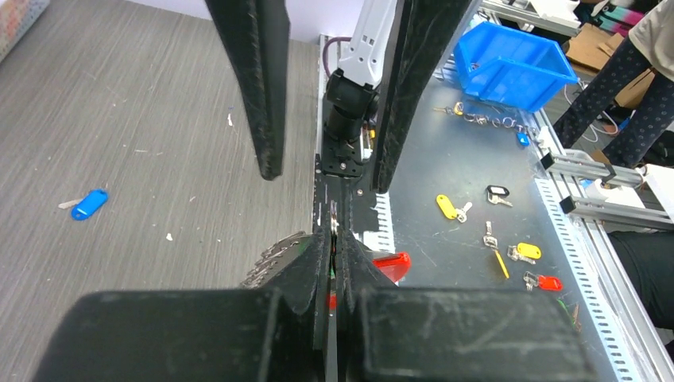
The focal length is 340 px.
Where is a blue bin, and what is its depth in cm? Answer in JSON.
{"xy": [513, 68], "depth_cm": 74.8}
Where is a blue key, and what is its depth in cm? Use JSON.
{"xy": [94, 200], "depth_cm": 44.6}
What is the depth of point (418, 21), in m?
0.090
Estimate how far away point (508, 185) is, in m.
0.677
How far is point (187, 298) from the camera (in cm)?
3.4
